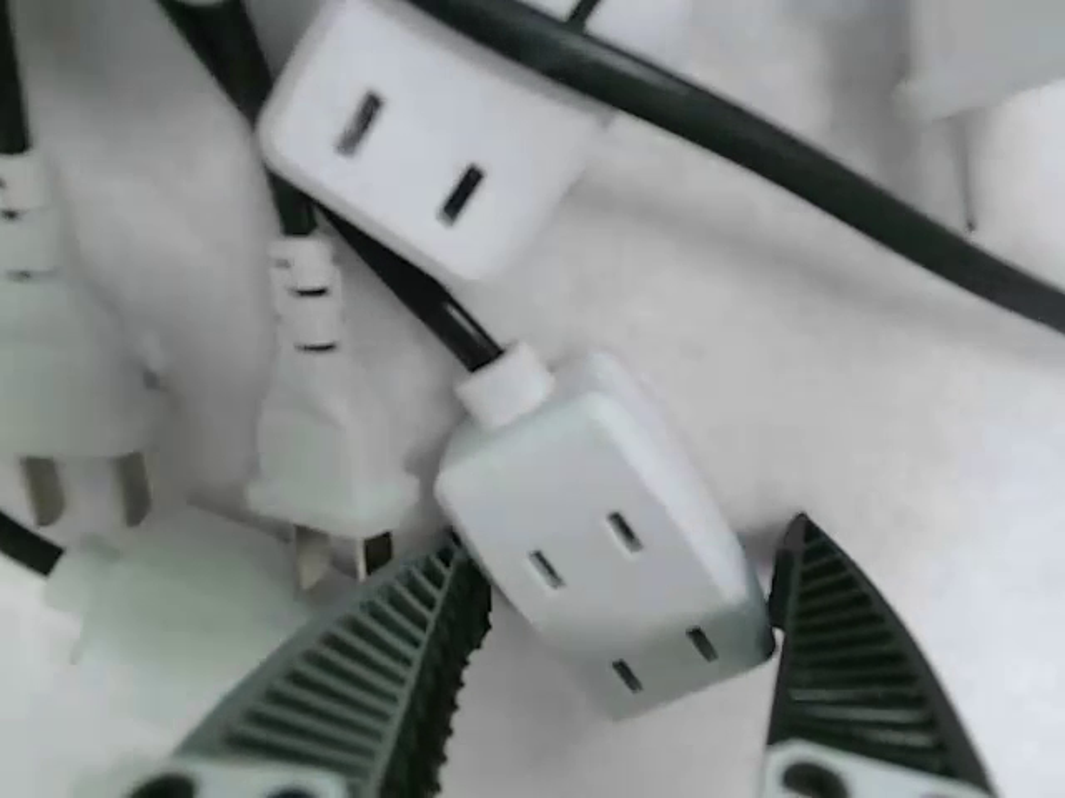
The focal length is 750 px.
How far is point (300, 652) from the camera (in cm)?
9.2
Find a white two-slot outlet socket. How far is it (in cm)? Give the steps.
Pixel: (599, 547)
Endpoints: (513, 605), (703, 487)
Apparent size = sqrt((703 - 513)^2 + (605 - 487)^2) = 224 px
Actual size ≈ 3.4 cm
Distance from the camera = focal length * actual size / apparent size = 750 * 3.4 / 224 = 11.4 cm
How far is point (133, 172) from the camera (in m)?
0.103
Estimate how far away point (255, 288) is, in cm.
11.0
